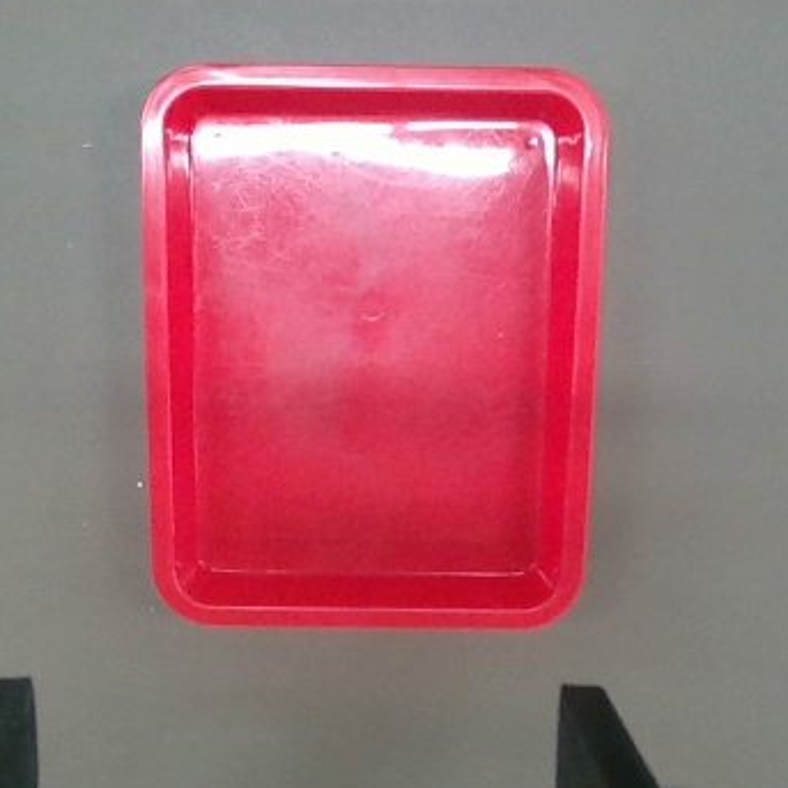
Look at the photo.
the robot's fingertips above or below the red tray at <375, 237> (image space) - below
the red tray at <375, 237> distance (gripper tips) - 40.3 centimeters
